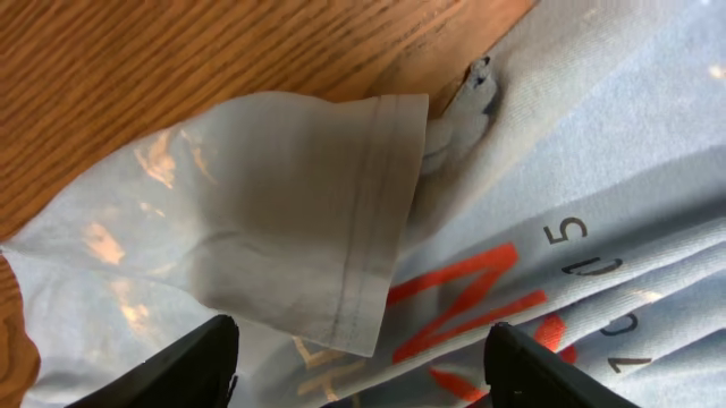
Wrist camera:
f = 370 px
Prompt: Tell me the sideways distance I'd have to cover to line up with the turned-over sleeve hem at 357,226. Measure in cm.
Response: Left 0.2cm.

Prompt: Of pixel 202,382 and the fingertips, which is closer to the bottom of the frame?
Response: Pixel 202,382.

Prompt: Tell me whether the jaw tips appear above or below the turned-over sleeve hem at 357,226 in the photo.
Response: Below.

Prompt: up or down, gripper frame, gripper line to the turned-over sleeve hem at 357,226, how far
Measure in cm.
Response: Up 1.0cm.

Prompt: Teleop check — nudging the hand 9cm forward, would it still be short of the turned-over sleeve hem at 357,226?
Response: No.

